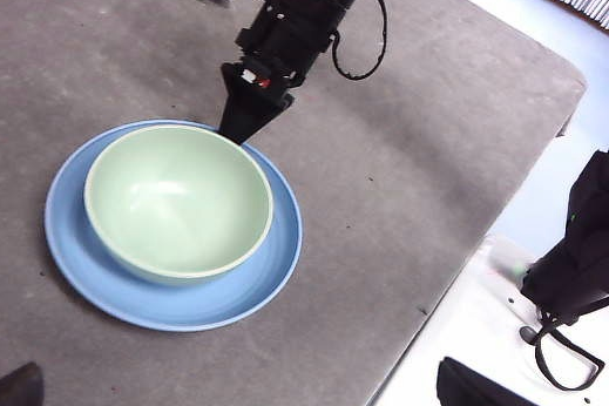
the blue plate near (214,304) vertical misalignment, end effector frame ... down by 12.1 centimetres
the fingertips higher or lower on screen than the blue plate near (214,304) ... lower
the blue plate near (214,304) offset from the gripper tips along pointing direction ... 27.8 centimetres
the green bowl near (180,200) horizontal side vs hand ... left
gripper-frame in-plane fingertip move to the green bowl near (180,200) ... left by 5.7 centimetres, down by 5.6 centimetres
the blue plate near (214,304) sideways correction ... left by 2.4 centimetres
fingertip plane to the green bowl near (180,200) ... 35.6 centimetres
